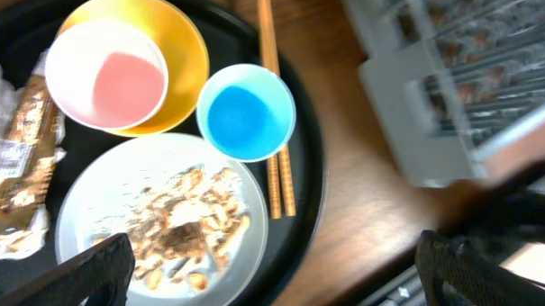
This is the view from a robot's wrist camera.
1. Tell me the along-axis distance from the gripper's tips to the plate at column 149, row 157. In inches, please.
Close to 6.9 in.
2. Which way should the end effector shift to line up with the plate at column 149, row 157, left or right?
Left, as far as I can tell.
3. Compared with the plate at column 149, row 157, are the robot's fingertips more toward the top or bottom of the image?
The robot's fingertips are closer to the bottom edge than the plate at column 149, row 157.
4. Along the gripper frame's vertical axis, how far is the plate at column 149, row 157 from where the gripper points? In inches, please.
The up/down move of the end effector in its own frame that lines it up with the plate at column 149, row 157 is 2.5 in down.
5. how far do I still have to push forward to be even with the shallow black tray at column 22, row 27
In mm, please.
Approximately 203 mm.
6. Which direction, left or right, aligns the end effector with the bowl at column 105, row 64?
Left!
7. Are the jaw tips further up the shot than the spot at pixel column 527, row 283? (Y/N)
Y.
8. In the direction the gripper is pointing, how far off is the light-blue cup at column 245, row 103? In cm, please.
Approximately 22.4 cm.
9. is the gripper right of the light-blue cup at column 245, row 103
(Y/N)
Y
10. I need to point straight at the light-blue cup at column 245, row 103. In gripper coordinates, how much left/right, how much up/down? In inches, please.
The gripper should go 1.3 in to the left and 1.0 in down.
